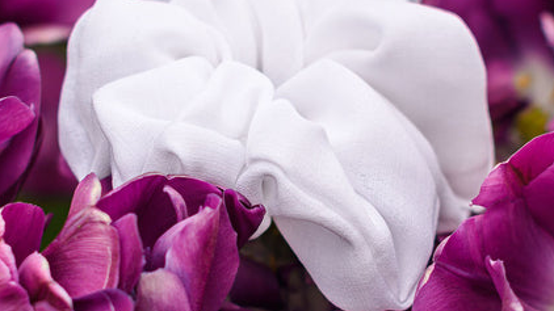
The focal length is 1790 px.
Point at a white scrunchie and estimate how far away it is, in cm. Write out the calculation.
Position in the image: (289, 100)
Edge pixels: (92, 9), (478, 186)
Apparent size = √((478 − 92)² + (186 − 9)²) = 425 px
Physical size ≈ 9.9 cm
Distance = focal length × physical size ÷ apparent size = 1790 × 9.9 ÷ 425 = 41.7 cm
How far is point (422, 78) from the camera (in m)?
0.424
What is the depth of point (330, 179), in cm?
39.6
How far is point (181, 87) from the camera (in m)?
0.409
